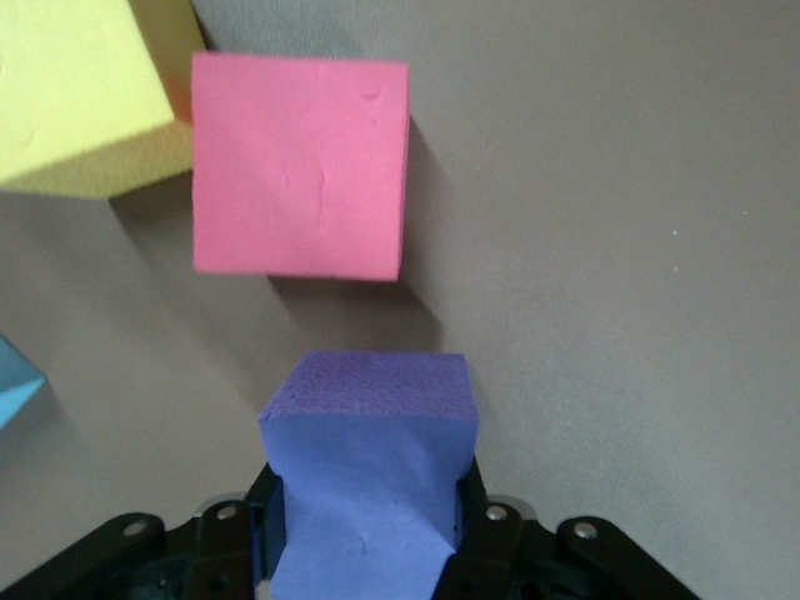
Would a gripper entering from the right border of the photo reach the yellow block at (95,106) sooner than one entering from the left border? Answer: No.
Which side of the pink block at (301,140) is the inner side, facing the yellow block at (95,106), in the image, right or left? Answer: Left.
